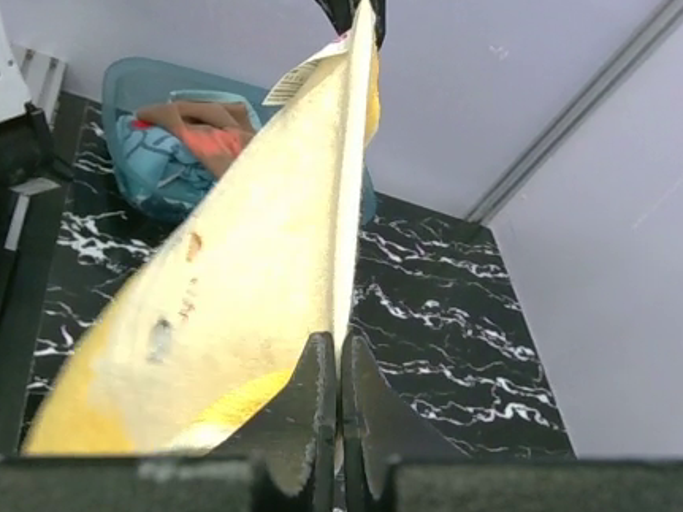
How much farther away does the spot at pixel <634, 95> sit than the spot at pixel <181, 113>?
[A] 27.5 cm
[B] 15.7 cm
B
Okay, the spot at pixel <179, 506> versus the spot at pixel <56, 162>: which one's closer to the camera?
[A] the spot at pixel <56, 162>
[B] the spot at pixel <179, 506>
B
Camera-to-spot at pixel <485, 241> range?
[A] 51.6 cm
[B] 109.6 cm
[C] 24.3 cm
B
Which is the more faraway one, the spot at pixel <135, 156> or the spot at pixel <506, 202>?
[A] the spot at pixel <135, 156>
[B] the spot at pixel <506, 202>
B
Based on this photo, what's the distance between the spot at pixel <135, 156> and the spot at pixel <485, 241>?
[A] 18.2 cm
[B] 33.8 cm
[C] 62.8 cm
C
